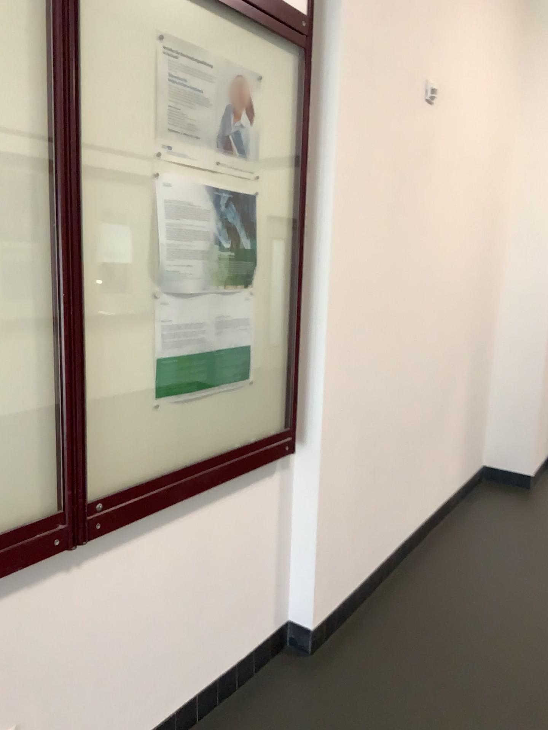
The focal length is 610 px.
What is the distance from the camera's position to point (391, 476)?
287 cm

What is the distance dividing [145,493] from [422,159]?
1940mm

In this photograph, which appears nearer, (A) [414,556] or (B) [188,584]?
(B) [188,584]

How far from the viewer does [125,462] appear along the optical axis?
156 centimetres

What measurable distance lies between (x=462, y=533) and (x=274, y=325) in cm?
199

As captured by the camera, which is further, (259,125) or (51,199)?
(259,125)

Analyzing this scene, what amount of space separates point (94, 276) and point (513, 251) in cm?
331

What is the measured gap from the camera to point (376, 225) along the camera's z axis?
240 centimetres

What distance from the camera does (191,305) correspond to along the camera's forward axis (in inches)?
66.2

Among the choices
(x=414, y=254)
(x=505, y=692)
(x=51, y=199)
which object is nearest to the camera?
(x=51, y=199)

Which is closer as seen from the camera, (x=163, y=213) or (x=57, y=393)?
(x=57, y=393)

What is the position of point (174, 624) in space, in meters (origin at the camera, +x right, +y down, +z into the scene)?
(-0.30, 0.78, 1.84)

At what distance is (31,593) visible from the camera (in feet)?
4.59

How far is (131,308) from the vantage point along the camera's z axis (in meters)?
1.52

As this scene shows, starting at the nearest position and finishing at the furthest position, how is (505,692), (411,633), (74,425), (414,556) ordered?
(74,425) < (505,692) < (411,633) < (414,556)

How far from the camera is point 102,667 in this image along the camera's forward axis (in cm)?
161

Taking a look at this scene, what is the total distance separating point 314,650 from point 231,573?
1.85 feet

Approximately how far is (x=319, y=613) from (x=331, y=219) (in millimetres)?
1496

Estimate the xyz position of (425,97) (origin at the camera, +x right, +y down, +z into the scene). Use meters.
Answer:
(0.65, -1.15, 2.65)

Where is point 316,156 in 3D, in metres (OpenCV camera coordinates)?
(0.14, -0.68, 2.04)

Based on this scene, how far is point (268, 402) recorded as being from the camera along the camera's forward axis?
2.06m

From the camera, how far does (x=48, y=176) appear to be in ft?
4.17

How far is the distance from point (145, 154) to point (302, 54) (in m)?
0.78
